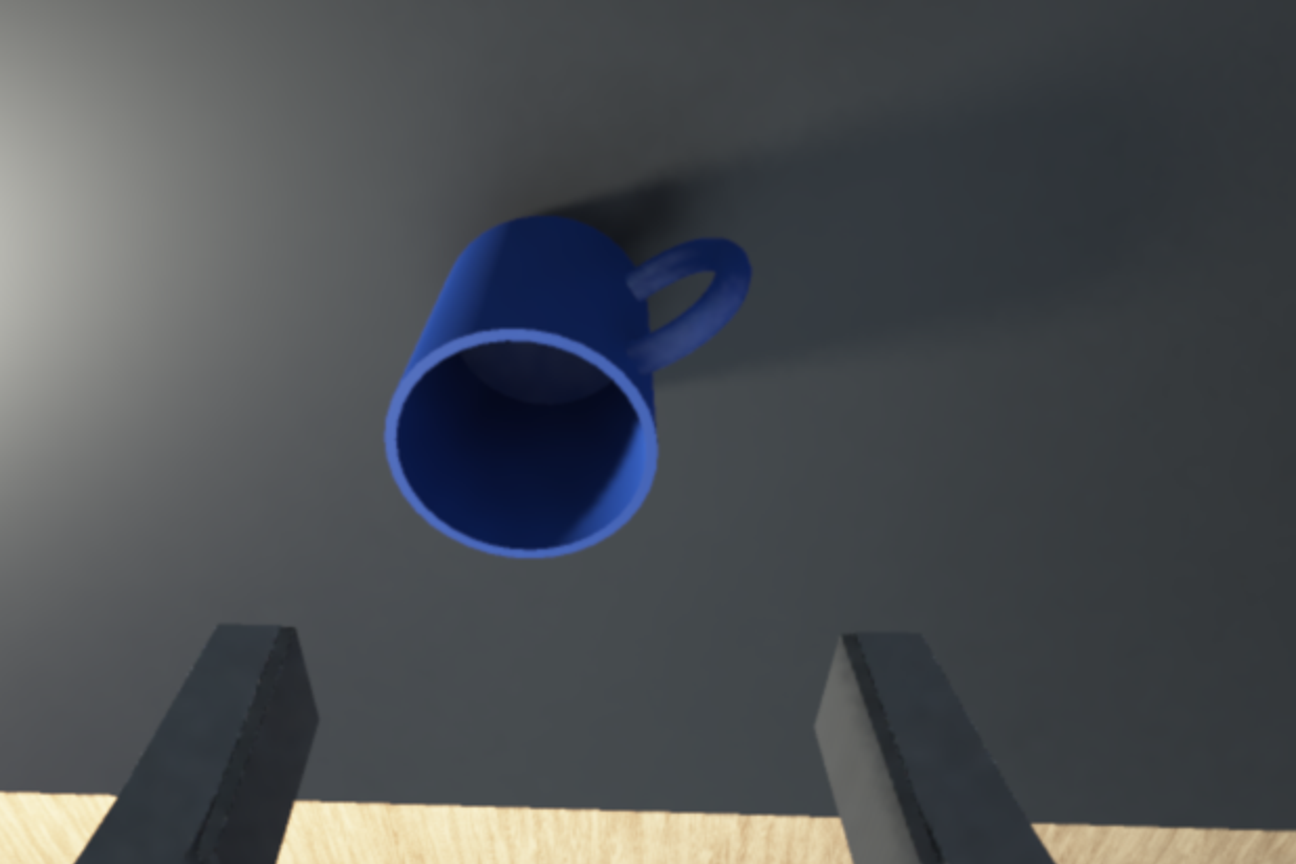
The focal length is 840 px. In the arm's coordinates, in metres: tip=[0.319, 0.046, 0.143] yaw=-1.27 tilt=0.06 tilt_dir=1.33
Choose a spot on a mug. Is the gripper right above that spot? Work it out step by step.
Mug: at (544, 409)
Spot straight below the gripper: (598, 219)
Offset right in the picture: about -0.018 m
Offset up in the picture: about -0.070 m
Picture right, in the arm's axes = (cos(yaw), sin(yaw)) = (cos(-1.27), sin(-1.27)) = (0.296, -0.955)
Picture up, in the arm's axes = (-sin(yaw), cos(yaw)) = (0.955, 0.296)
Move = offset right * picture right + offset up * picture up = -0.018 * (0.296, -0.955) + (-0.070) * (0.955, 0.296) = (-0.072, -0.004) m
New position = tip + move = (0.319, 0.046) + (-0.072, -0.004) = (0.247, 0.042) m
Distance to move = sqrt((-0.072)^2 + (-0.004)^2) = 0.072 m
Lined up (within 0.02 m)? 0.072 >= 0.02, so no
